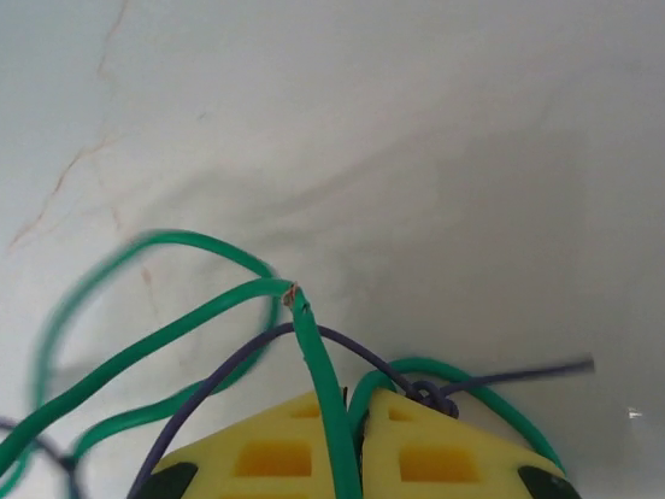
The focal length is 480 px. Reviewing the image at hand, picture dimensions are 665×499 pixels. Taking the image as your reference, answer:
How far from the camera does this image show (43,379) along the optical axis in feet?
0.440

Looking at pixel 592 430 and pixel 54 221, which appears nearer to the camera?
pixel 592 430

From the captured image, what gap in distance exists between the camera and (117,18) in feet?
0.365

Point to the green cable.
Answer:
(184,238)

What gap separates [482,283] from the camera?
9.2cm

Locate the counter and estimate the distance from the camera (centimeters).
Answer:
[448,100], 9.0 centimeters

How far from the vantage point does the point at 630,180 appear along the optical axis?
0.267 feet

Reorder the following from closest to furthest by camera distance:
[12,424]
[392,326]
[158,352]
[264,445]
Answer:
1. [264,445]
2. [392,326]
3. [158,352]
4. [12,424]

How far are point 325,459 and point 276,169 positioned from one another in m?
0.061

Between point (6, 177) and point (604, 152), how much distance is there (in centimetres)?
14.4

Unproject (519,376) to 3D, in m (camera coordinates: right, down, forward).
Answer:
(0.037, 0.025, 0.092)

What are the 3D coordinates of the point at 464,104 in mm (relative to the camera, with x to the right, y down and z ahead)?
(25, -28, 89)

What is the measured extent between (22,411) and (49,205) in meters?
0.061

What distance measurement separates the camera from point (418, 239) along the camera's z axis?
0.095 m

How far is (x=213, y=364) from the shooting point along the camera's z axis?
0.377ft

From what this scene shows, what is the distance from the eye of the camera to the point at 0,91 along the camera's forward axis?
126 millimetres

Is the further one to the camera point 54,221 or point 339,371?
point 54,221

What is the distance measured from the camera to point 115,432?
0.128m

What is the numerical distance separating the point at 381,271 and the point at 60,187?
8.6 centimetres
